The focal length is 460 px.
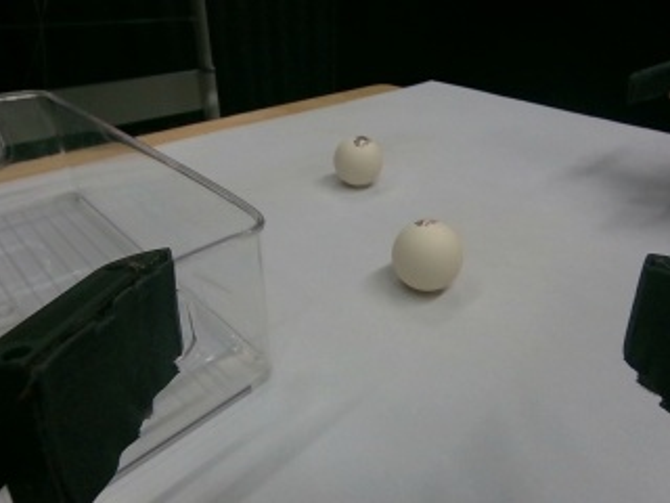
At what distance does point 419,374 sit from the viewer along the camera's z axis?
212 millimetres

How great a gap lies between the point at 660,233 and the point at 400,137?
0.856 ft

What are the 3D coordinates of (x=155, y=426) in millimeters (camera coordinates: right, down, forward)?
(-68, 67, 177)

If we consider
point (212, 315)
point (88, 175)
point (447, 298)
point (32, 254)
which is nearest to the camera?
point (212, 315)

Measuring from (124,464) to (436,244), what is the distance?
172 mm

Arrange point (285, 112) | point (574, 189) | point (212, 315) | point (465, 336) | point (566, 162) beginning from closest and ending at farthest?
point (212, 315)
point (465, 336)
point (574, 189)
point (566, 162)
point (285, 112)

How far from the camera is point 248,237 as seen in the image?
166mm

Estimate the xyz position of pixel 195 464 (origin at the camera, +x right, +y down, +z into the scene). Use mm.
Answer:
(-53, 81, 174)

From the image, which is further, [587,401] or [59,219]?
[59,219]

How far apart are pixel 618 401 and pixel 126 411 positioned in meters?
0.21

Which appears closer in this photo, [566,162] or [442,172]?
[442,172]

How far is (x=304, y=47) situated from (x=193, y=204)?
2.22 meters

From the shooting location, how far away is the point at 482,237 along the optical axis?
31.5 centimetres

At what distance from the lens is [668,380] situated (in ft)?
0.24

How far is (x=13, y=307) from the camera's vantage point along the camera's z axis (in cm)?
24.9

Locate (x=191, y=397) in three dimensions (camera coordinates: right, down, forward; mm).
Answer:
(-56, 57, 182)

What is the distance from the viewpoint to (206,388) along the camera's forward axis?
0.609 ft

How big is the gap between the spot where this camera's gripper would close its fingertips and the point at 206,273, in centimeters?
7.7

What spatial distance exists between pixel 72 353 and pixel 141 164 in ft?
0.66

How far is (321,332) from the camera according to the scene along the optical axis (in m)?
0.23

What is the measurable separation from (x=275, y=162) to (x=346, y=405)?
0.28 m

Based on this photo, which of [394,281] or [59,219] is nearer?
[394,281]

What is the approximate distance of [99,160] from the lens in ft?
0.95

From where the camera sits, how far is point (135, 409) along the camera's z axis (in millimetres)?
76

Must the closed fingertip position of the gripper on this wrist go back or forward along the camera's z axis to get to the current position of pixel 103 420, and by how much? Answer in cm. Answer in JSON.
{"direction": "back", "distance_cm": 4.5}

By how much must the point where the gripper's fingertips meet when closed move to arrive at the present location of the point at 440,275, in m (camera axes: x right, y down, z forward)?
(0.042, 0.006, 0.133)

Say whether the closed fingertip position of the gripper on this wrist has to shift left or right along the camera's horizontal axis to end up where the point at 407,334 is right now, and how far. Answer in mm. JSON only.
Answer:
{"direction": "right", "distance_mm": 22}
